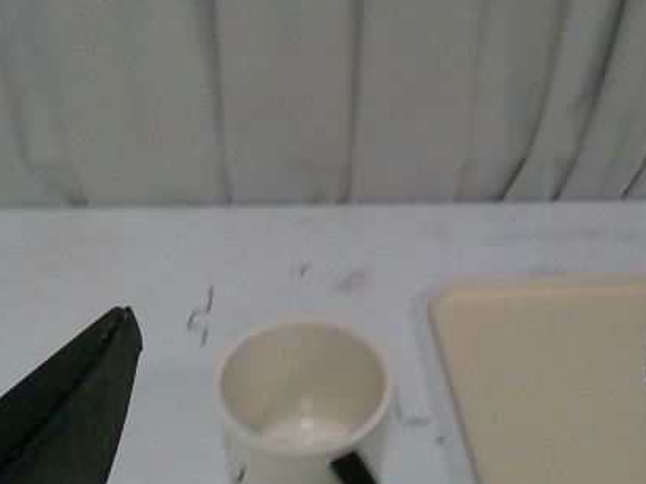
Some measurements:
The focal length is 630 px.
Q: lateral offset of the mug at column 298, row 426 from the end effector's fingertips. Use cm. 2.5cm left
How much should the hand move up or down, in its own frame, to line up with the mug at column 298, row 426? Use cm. 26.7cm down
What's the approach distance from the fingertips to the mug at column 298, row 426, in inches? ~7.5in
